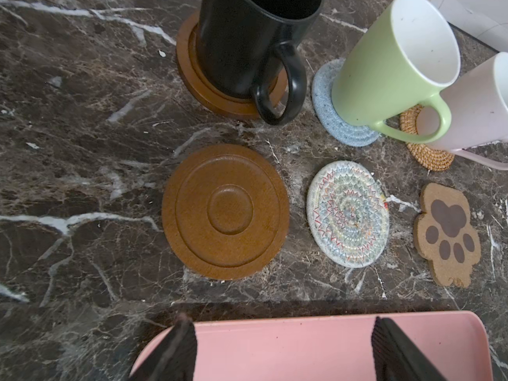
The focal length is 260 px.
1. In the camera view, which side of the brown disc @ [225, 206], right or left, faces toward the gripper?
right
2. A hand reaching in from which edge of the photo is less likely to knock the brown paw coaster @ [445, 235], right or left?
left
3. Which way must the camera pan, left or right, for the brown paw coaster @ [445, 235] to arrive at the middle of the frame?
right
